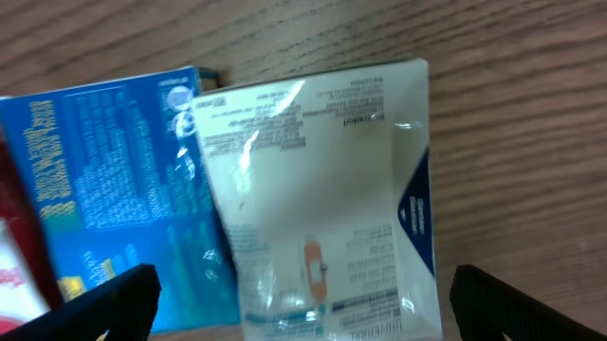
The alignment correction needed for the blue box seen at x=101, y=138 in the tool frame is 76 mm left and 33 mm up.
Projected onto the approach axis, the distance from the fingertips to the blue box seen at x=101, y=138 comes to 39 mm.
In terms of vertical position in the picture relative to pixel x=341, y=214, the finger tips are further down.
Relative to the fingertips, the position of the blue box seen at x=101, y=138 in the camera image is higher.
